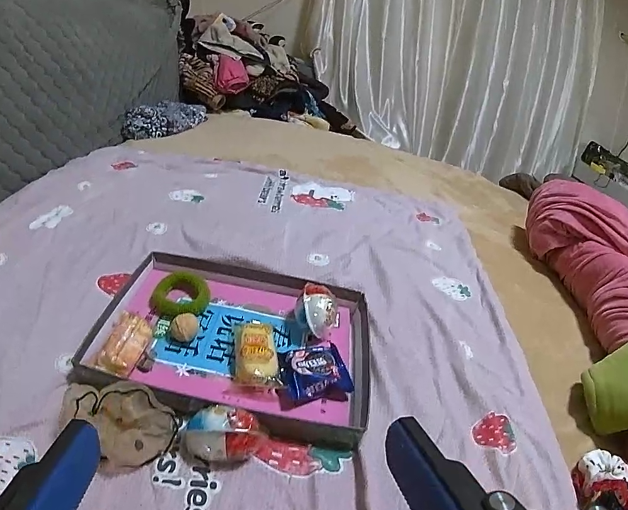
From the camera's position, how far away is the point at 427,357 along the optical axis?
479 millimetres

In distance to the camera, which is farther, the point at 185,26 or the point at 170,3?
the point at 185,26

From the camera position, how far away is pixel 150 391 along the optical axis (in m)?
0.315

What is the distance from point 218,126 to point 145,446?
136.6 cm

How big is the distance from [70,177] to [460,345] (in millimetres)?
825

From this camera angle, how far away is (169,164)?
0.879 m

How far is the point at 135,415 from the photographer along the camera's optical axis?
0.949 ft

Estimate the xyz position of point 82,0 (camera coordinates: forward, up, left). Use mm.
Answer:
(873, 856, 665)

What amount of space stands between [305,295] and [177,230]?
0.911 ft

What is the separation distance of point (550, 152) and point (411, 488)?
3215 mm

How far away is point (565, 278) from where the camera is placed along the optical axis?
780mm

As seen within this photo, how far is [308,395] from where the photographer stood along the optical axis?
0.375m

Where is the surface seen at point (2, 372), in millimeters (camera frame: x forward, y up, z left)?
(299, -115, 329)

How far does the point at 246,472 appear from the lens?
29.2 cm

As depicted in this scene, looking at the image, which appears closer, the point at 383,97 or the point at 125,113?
the point at 125,113

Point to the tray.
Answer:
(358,373)

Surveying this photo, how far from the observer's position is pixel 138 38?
3.979ft

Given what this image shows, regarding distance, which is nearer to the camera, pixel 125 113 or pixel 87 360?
pixel 87 360
